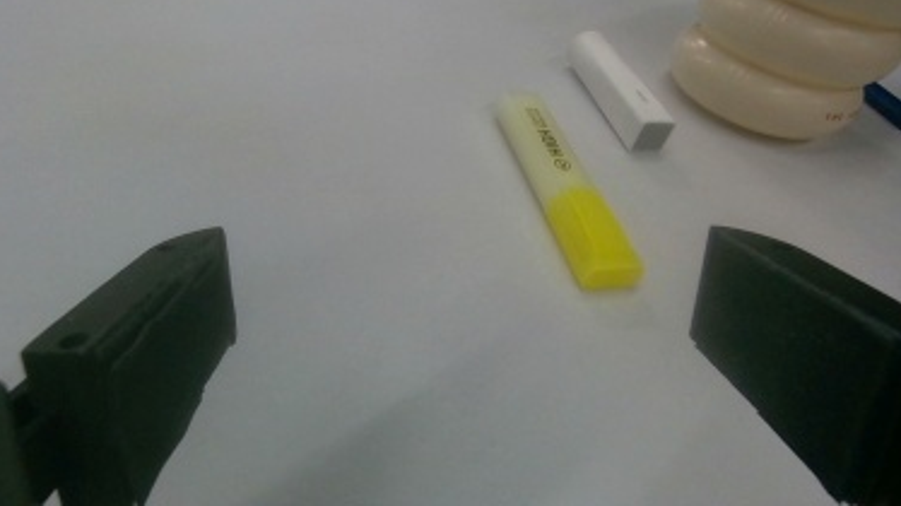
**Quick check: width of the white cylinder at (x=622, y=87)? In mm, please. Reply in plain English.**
Edge to edge, the white cylinder at (x=622, y=87) spans 24 millimeters.

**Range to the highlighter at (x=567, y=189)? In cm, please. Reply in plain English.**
The highlighter at (x=567, y=189) is at a depth of 21.1 centimeters.

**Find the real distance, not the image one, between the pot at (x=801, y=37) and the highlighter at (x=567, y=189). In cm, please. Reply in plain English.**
Between the pot at (x=801, y=37) and the highlighter at (x=567, y=189), the distance is 14.9 centimeters.

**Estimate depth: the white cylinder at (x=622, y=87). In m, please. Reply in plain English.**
Relative to the camera, the white cylinder at (x=622, y=87) sits at a depth of 0.269 meters.

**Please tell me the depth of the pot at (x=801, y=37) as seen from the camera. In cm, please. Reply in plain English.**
Along the camera's viewing axis, the pot at (x=801, y=37) is 24.8 centimeters out.

